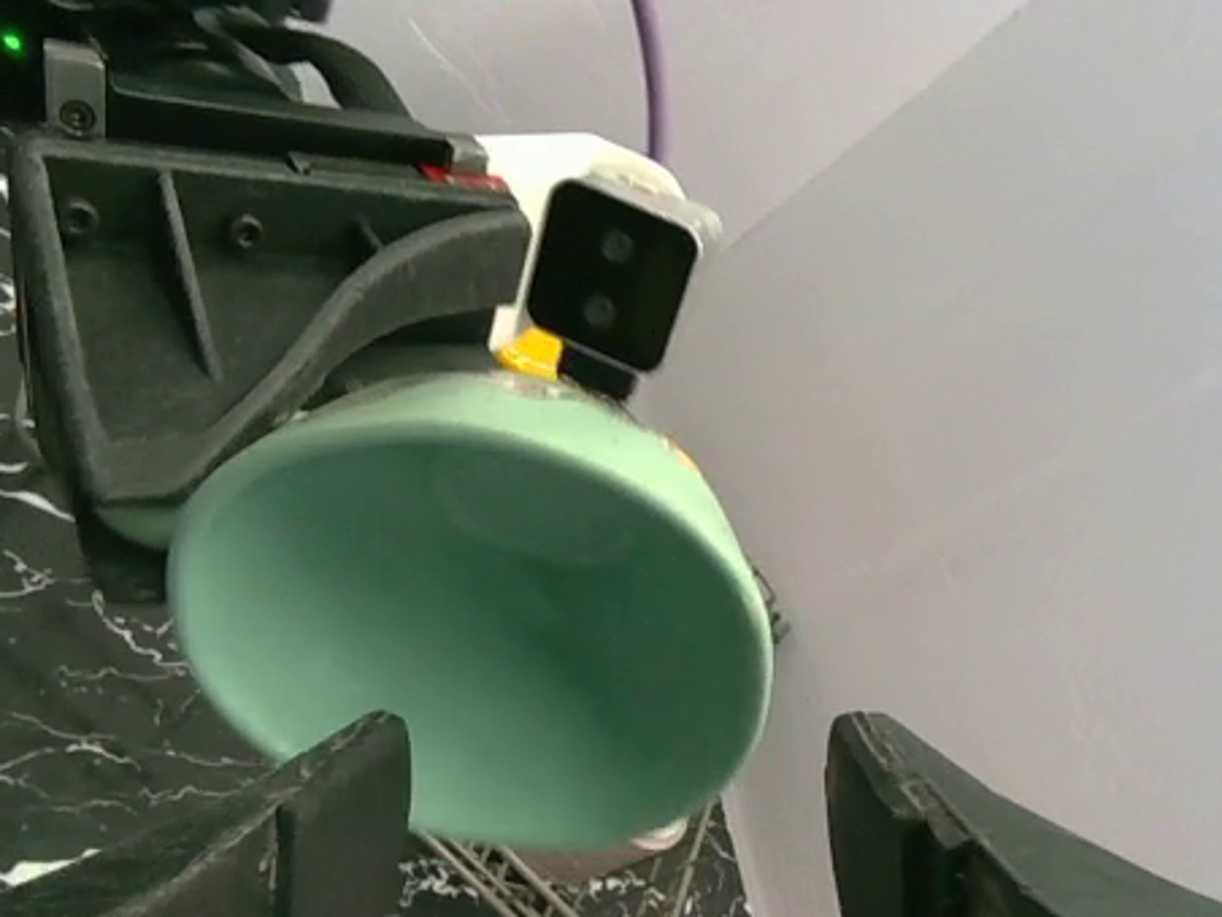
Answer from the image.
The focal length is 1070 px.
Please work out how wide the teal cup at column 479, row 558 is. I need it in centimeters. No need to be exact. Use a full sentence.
The width of the teal cup at column 479, row 558 is 9 centimeters.
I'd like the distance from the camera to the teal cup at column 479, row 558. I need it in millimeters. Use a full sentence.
Seen from the camera, the teal cup at column 479, row 558 lies at a depth of 207 millimeters.
